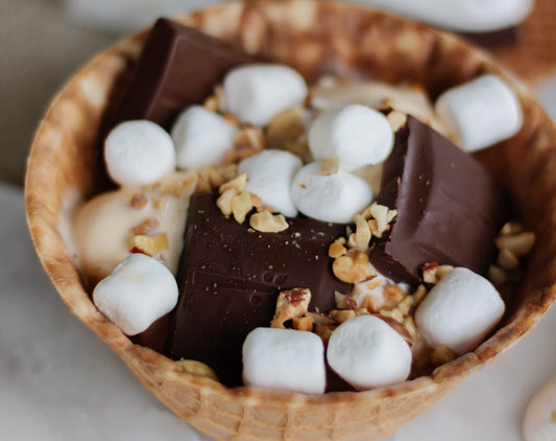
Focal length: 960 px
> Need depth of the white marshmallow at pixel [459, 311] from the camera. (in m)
Estimated at 0.155 m.
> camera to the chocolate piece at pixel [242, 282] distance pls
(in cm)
About 15.5 cm from the camera.
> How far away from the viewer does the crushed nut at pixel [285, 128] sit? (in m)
Estimated at 0.185 m.
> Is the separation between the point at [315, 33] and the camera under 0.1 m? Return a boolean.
False
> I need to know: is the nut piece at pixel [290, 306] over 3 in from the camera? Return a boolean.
True
